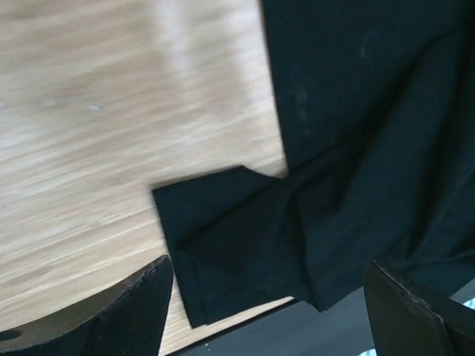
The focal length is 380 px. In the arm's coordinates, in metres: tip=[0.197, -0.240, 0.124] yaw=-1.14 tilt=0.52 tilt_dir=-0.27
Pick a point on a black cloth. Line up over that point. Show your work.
Black cloth: pixel (431, 102)
Going straight down, the gripper lands at: (210, 168)
Gap right in the image ≈ 0.150 m
Gap up in the image ≈ 0.036 m
Image right, in the arm's axes = (cos(yaw), sin(yaw)) = (cos(-1.14), sin(-1.14)) = (0.418, -0.909)
Image up, in the arm's axes = (-sin(yaw), cos(yaw)) = (0.909, 0.418)
Move = gap right * image right + gap up * image up = 0.150 * (0.418, -0.909) + 0.036 * (0.909, 0.418) = (0.095, -0.121) m
Goal = tip + move = (0.197, -0.240) + (0.095, -0.121) = (0.292, -0.361) m
Distance to move = sqrt(0.095^2 + (-0.121)^2) = 0.154 m
Lined up before moving (within 0.02 m)? 0.154 >= 0.02, so no
